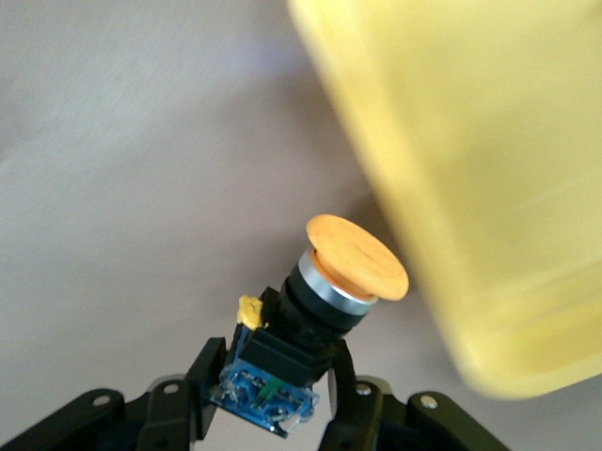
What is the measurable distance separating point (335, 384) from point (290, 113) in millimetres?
119

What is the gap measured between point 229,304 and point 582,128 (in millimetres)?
205

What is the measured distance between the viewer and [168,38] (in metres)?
0.160

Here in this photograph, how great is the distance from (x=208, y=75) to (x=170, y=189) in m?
0.059

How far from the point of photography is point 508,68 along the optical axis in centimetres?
16.5

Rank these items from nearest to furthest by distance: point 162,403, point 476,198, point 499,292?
1. point 162,403
2. point 476,198
3. point 499,292

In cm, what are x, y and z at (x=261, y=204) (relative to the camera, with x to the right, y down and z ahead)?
(-2.1, -1.2, 18.9)

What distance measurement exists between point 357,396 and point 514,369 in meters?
0.139

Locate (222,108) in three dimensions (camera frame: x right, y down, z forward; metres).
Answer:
(-0.038, -0.056, 0.171)

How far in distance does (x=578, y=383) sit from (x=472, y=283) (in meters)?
0.115

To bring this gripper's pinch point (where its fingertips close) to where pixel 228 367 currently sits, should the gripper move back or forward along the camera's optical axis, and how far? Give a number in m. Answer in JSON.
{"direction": "back", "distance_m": 0.035}

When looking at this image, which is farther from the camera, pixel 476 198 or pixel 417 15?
pixel 476 198

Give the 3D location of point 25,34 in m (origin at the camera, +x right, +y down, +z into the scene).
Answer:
(-0.122, -0.085, 0.159)

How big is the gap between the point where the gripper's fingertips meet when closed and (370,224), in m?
0.082

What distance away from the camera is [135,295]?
20.7cm

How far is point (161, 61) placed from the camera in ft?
0.537

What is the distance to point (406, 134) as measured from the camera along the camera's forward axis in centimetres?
17.4

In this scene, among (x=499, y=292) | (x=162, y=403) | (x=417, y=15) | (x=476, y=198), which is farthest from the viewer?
(x=499, y=292)

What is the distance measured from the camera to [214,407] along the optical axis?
138 millimetres

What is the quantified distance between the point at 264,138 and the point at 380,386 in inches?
4.72

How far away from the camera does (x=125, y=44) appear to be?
161mm

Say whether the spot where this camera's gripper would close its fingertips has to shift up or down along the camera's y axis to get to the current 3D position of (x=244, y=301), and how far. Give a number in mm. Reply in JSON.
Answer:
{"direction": "up", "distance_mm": 33}

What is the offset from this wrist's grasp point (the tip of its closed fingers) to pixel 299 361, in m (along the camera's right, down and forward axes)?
(0.010, -0.014, -0.039)

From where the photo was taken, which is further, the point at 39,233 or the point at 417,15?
the point at 39,233

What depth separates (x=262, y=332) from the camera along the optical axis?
0.123 meters

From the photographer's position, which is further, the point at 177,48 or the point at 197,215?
the point at 197,215

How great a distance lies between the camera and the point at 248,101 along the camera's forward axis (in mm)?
170
